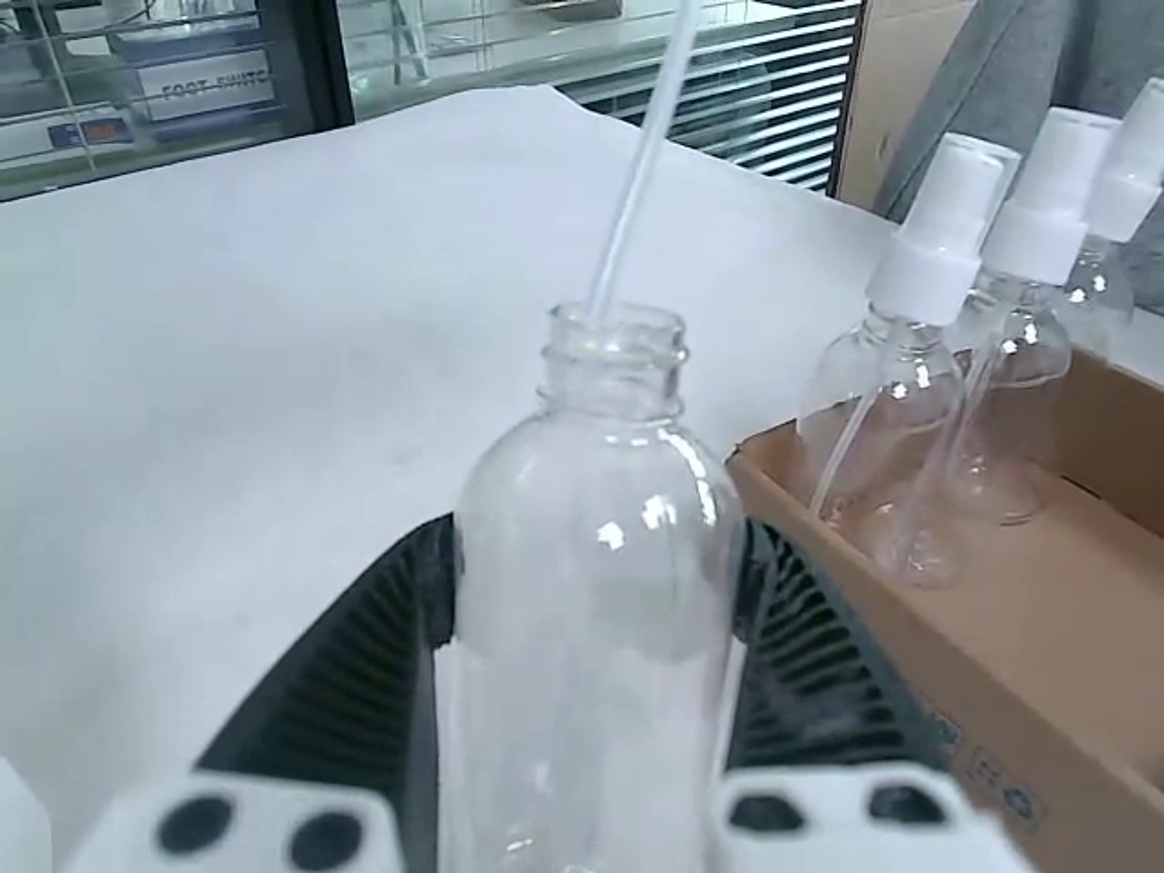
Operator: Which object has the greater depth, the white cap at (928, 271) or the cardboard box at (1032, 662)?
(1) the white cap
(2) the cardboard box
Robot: 2
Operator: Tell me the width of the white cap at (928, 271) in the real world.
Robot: 1.8 centimeters
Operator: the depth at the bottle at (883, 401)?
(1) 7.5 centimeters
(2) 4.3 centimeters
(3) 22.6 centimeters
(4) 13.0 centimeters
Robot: 3
